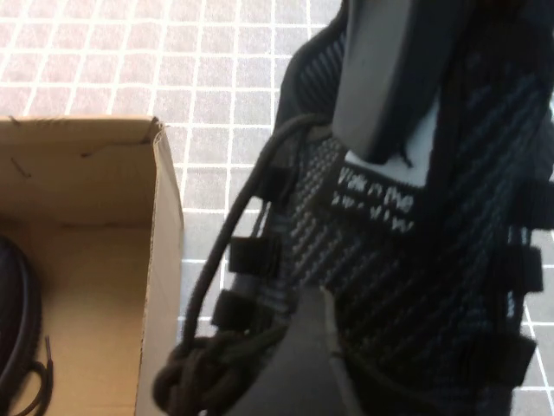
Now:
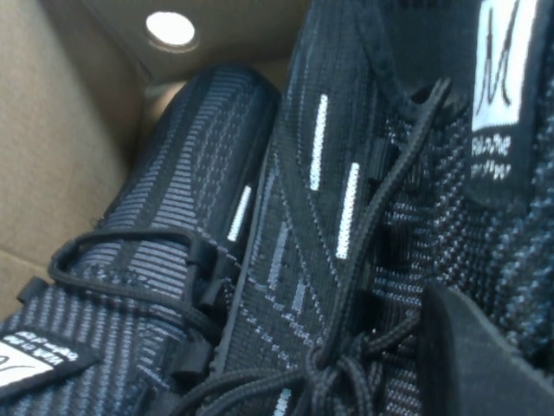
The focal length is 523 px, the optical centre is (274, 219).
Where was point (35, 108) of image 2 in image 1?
out of view
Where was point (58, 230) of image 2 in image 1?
out of view
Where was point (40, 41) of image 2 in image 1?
out of view
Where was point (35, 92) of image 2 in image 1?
out of view
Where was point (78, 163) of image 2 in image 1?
out of view
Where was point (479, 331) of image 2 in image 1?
on the gripper
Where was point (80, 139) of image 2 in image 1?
out of view
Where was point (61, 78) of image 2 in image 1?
out of view
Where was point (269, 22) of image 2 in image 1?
[18, 199]
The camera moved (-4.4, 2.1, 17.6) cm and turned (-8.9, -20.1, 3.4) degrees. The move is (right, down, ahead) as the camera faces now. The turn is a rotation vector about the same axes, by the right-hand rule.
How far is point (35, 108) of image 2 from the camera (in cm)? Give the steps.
In image 1: out of view, so can't triangulate
Depth by eye ≈ 21.6 cm
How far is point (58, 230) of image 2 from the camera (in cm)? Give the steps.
In image 1: out of view, so can't triangulate
Depth by eye ≈ 22.0 cm
